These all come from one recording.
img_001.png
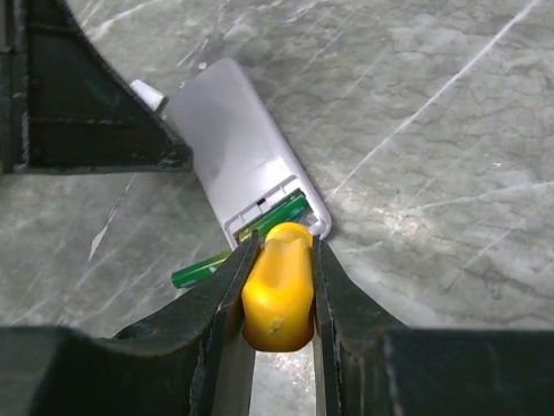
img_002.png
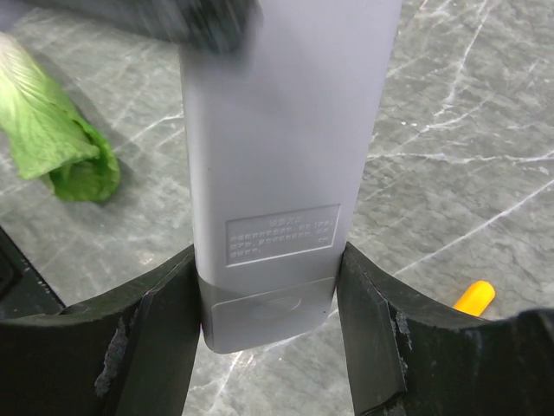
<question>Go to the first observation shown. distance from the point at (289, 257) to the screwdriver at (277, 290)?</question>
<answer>Close to 2.0 cm.</answer>
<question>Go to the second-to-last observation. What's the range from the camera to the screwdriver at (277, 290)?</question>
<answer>The camera is 10.3 cm from the screwdriver at (277, 290).</answer>
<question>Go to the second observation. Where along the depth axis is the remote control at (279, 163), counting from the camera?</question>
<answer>9.2 cm or so.</answer>
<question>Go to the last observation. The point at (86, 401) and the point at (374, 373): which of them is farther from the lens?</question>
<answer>the point at (374, 373)</answer>
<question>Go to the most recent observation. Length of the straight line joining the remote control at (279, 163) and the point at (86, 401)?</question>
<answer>Roughly 6.6 cm.</answer>
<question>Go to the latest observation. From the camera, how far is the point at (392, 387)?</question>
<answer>Roughly 7.0 cm from the viewpoint.</answer>
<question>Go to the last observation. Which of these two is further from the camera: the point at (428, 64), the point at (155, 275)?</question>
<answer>It's the point at (428, 64).</answer>
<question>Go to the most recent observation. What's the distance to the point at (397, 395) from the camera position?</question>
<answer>7.0 cm.</answer>
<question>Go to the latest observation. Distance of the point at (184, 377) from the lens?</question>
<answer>11.3 cm, roughly.</answer>
